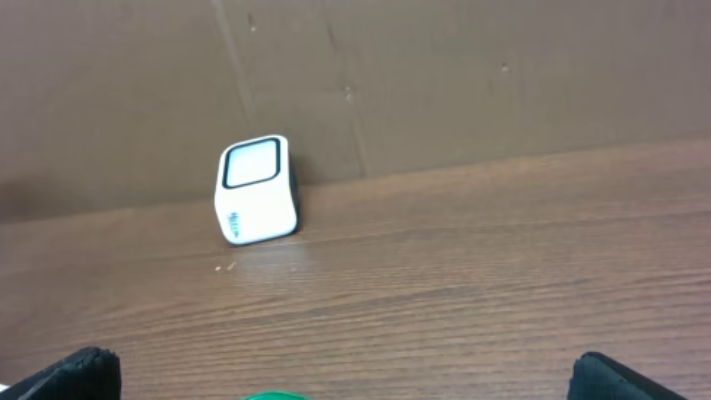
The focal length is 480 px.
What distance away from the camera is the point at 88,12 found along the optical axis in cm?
62.7

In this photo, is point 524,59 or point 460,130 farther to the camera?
point 460,130

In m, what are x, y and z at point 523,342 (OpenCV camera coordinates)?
(0.115, 0.098, 0.326)

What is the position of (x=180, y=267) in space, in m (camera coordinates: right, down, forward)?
(-0.201, 0.078, 0.537)

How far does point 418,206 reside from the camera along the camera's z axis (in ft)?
1.755

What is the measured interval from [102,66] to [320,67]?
0.323 metres

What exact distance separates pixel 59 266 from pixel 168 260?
0.186 m

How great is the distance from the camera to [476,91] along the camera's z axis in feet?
1.853

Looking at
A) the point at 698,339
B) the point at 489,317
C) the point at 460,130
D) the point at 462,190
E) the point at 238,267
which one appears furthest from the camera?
the point at 460,130

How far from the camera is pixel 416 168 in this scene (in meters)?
0.628

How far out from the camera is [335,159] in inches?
25.49

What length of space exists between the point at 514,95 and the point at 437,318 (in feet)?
1.026

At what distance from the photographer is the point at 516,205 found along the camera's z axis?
489 mm

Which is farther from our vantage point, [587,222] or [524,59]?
[524,59]

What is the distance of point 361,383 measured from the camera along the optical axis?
1.071 feet

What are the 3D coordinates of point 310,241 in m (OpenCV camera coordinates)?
(-0.050, 0.046, 0.523)

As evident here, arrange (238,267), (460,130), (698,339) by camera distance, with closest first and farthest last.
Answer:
(698,339) → (238,267) → (460,130)

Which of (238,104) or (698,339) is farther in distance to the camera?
(238,104)

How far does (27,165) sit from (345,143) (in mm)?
569

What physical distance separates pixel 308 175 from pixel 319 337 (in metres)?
0.327

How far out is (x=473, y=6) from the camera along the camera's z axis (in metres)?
0.521

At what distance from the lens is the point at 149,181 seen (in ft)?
2.433

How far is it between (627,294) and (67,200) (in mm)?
838
